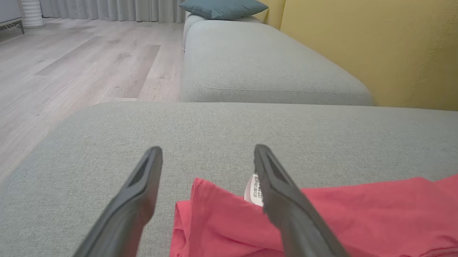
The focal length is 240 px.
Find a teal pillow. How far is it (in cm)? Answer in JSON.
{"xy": [225, 6], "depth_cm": 157.3}
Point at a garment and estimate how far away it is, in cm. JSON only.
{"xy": [426, 232], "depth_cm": 22.1}
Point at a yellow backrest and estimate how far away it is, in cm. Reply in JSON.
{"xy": [413, 25], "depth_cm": 61.0}
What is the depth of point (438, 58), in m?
0.572
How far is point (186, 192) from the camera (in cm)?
26.6
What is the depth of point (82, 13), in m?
3.341
